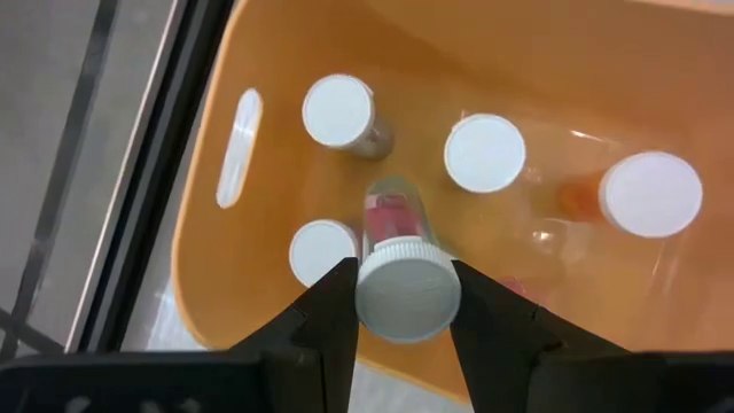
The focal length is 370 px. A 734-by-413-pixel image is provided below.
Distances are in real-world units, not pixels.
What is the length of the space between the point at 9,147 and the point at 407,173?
1721 mm

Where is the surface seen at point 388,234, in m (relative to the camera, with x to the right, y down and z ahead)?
(0.005, 0.007, 0.109)

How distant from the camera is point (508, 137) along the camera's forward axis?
12.5cm

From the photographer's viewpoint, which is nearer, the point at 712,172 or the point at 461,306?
the point at 461,306

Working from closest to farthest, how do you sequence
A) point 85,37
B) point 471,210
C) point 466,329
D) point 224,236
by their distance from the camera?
point 466,329 < point 224,236 < point 471,210 < point 85,37

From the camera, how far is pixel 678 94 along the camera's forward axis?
0.429ft

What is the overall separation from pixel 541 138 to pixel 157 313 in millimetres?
246

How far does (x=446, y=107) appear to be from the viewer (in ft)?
0.61

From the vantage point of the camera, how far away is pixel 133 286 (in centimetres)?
23.5

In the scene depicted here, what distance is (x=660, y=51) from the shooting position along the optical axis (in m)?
0.11

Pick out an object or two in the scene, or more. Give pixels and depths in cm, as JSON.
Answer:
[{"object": "medicine bottle", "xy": [397, 258], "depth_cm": 9.3}]

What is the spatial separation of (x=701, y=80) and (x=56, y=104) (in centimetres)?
166.3

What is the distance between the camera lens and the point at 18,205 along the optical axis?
1.31 m

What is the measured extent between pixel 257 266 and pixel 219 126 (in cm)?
6.2

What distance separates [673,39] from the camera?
0.11 metres

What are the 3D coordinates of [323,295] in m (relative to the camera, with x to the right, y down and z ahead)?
(-0.010, 0.018, 0.081)

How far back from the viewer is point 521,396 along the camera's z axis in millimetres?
64
